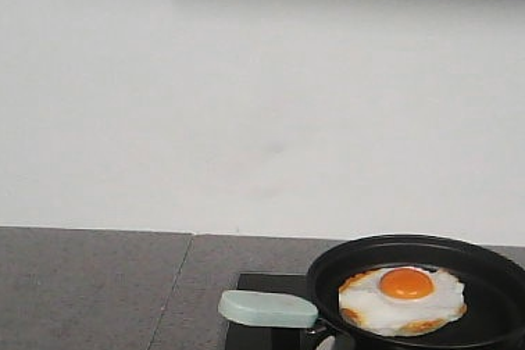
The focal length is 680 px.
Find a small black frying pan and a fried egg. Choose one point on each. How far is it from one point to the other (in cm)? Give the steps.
Small black frying pan: pixel (502, 295), depth ≈ 51.2 cm
Fried egg: pixel (403, 302), depth ≈ 49.3 cm
Offset in the image plane ≈ 7.6 cm
Depth offset = 51.2 - 49.3 = 1.9 cm
Straight-line distance = sqrt(offset in the image plane^2 + depth offset^2) = sqrt(7.6^2 + 1.9^2) = 7.8 cm
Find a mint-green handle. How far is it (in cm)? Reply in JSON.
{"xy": [252, 309], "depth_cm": 39.1}
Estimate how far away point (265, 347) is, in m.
0.564
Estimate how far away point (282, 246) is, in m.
0.753
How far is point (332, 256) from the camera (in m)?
0.532
